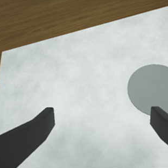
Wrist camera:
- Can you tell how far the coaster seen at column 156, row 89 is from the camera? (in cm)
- About 24 centimeters
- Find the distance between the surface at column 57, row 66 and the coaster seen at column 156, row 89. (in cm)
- About 20 centimeters
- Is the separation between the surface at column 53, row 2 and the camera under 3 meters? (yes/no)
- Yes
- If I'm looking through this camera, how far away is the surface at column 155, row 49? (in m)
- About 0.28 meters
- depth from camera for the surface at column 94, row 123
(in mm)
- About 251 millimeters
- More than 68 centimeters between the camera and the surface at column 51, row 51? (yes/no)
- No
